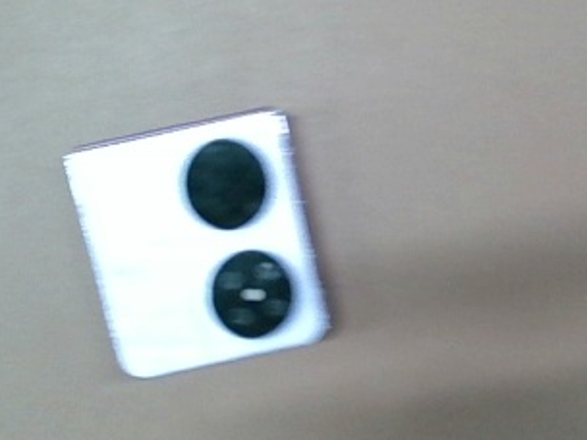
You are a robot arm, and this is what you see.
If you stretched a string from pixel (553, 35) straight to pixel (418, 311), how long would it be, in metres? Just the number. 0.116
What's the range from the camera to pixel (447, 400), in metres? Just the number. 0.284
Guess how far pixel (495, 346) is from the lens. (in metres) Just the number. 0.280
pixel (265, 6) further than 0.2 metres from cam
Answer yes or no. Yes
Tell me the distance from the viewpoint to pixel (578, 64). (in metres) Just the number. 0.268
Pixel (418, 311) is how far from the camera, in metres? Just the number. 0.282
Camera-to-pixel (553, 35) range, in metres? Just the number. 0.268
